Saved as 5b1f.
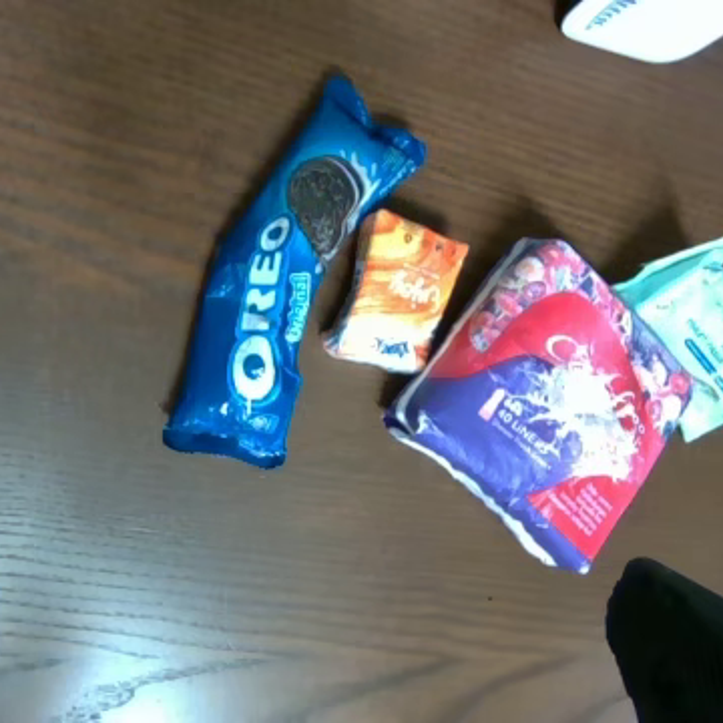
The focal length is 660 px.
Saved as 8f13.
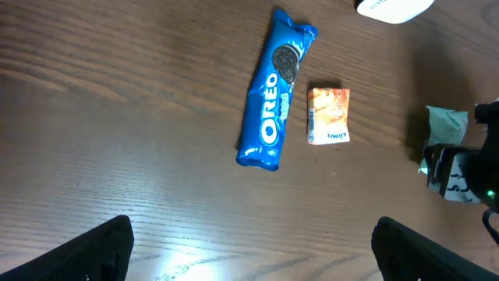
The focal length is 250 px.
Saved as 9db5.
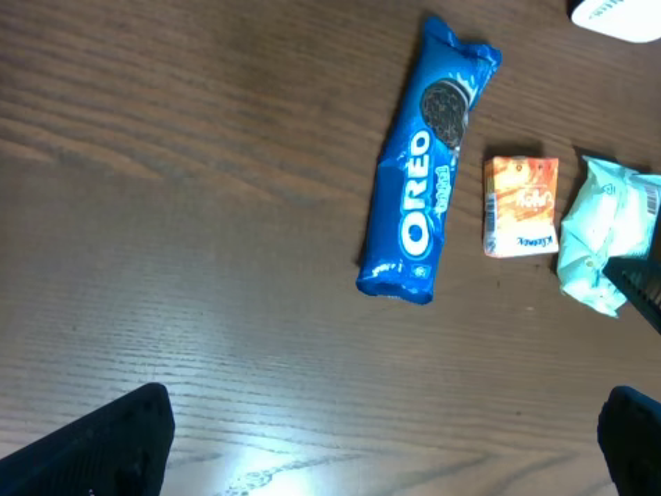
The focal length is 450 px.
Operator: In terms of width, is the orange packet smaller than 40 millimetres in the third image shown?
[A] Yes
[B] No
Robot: B
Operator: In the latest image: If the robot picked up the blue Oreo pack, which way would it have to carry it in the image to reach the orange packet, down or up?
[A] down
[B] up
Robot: A
